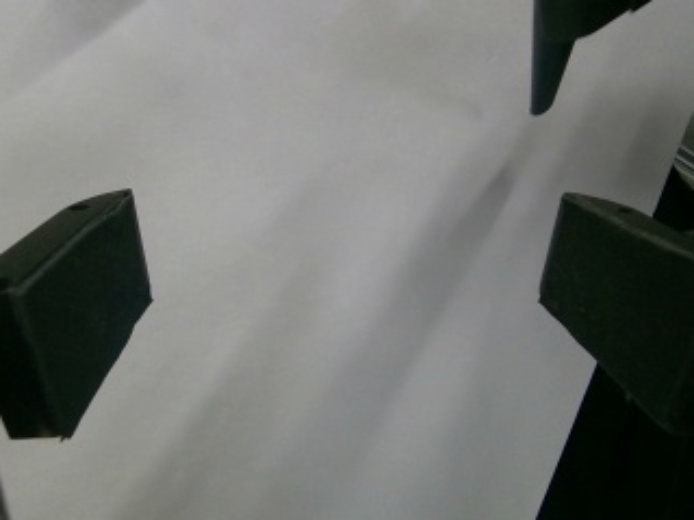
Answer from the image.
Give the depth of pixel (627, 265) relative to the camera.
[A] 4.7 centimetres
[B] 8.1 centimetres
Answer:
[B] 8.1 centimetres
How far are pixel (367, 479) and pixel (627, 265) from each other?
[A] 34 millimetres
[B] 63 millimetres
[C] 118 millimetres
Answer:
[C] 118 millimetres
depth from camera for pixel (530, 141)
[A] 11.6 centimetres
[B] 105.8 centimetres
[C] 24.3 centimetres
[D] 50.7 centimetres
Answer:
[C] 24.3 centimetres
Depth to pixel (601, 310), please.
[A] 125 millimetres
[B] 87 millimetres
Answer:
[B] 87 millimetres
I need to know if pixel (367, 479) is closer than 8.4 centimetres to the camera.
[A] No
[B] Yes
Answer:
[A] No
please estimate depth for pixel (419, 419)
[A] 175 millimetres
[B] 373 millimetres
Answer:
[A] 175 millimetres
